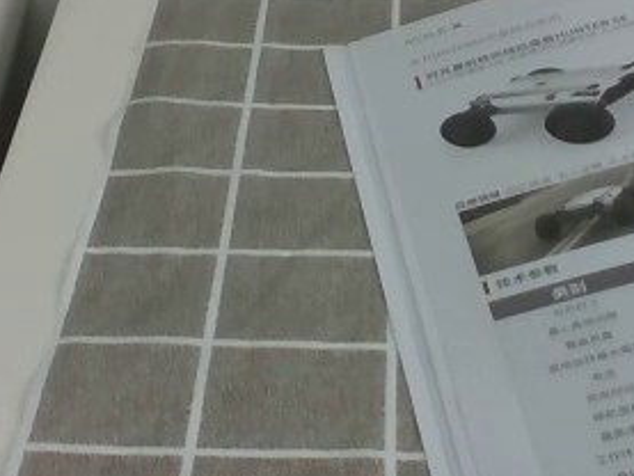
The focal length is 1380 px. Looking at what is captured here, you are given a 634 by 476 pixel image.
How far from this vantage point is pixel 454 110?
0.460 meters

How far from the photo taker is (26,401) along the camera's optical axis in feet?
1.208

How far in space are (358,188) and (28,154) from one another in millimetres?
113

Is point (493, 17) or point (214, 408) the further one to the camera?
point (493, 17)

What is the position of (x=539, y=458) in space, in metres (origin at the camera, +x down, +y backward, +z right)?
(0.055, -0.342, 0.055)

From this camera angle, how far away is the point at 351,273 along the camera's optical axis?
0.403m

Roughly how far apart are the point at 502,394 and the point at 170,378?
89mm

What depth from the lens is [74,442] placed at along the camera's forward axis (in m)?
0.355

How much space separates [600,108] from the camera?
444mm

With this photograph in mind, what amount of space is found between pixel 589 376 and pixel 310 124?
14.8cm

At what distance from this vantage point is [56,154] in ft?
1.509

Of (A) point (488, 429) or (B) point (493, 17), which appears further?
(B) point (493, 17)

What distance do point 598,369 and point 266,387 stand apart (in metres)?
0.088

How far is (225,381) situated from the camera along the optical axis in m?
0.371

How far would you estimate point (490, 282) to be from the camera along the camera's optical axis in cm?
39.2

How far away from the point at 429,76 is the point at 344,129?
0.039 meters

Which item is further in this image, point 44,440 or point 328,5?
point 328,5

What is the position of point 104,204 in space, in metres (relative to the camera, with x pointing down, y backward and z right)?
(-0.010, -0.437, -0.067)

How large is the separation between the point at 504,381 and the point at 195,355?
0.085 m

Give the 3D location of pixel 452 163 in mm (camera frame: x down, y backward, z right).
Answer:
(-23, -436, 43)

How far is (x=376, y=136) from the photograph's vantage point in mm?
455
